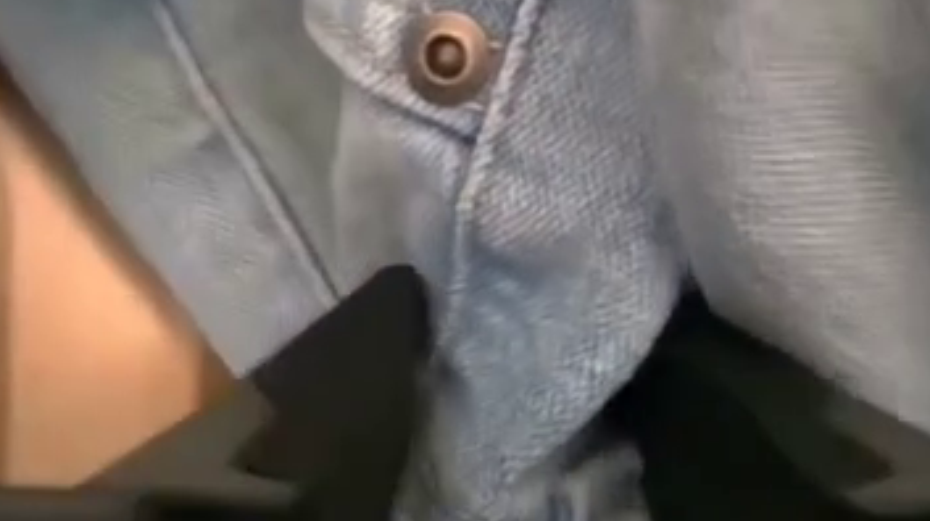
- gripper centering move for the garment @ (512,180): 0.003 meters to the left, 0.026 meters up
- finger alignment to the small metal snap button @ (449,53): 0.009 meters to the left, 0.037 meters up
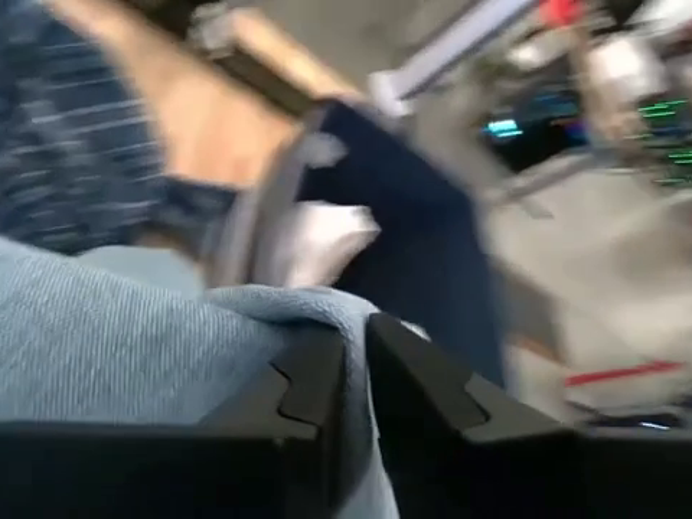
- gripper centering move for the grey-blue garment @ (330,310): 0.006 meters to the left, 0.012 meters up
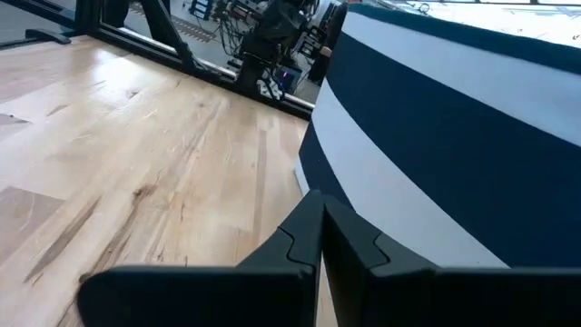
- gripper centering move for the bin @ (454,136): 0.095 meters to the right, 0.006 meters up
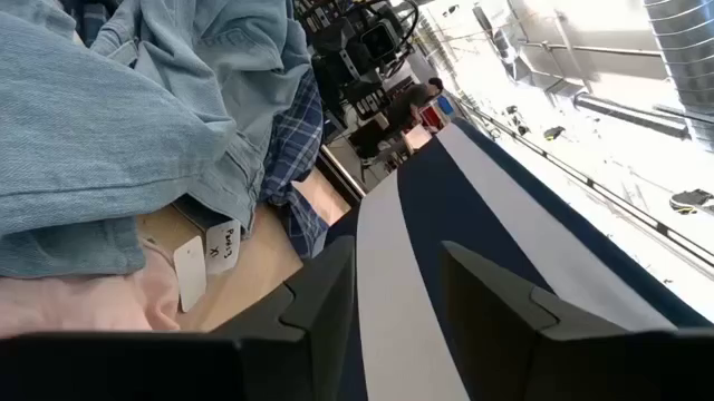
- gripper centering move for the light grey-blue garment @ (100,123): 0.144 meters to the left, 0.029 meters up
